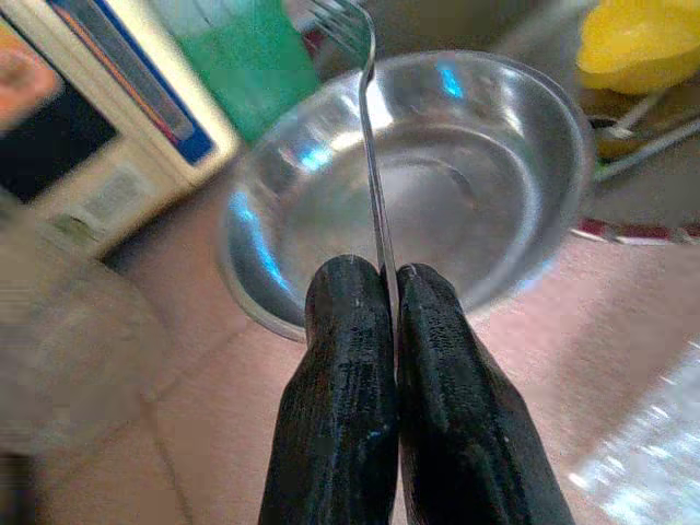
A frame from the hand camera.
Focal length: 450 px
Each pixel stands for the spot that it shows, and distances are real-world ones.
As the crow flies, the spot at pixel (660,258) to the spot at pixel (479,170) is 8.2 cm.
From where the picture was taken, the spot at pixel (479,170) is about 20.7 cm away.
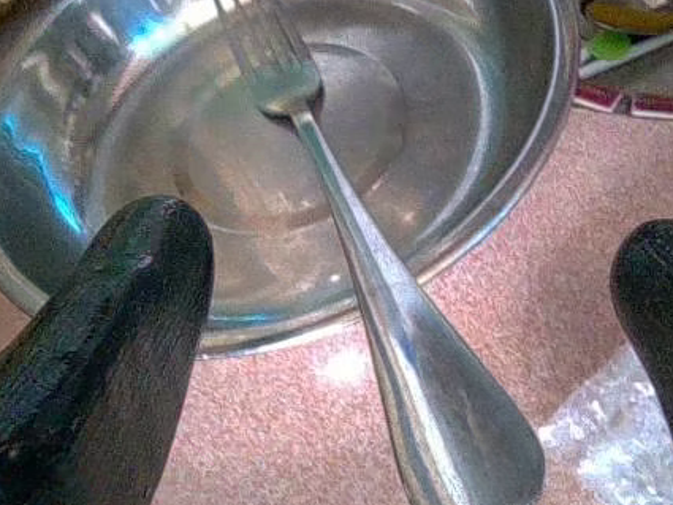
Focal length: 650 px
As the crow flies, the spot at pixel (521,282) to the fork seen at (388,282) is 5.0 cm.
From where the picture was taken, the fork seen at (388,282) is about 12.2 cm away.
